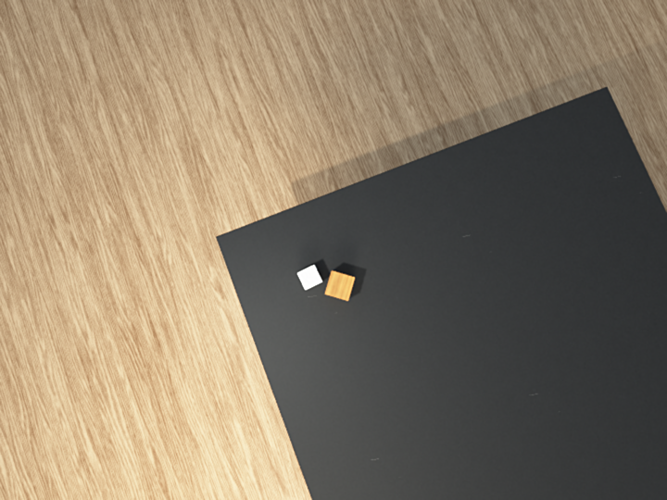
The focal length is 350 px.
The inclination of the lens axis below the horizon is 85°.
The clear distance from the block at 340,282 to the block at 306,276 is 12mm.
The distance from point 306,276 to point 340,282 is 73mm.
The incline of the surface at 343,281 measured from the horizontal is 0°.
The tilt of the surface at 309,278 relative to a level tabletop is 0°.
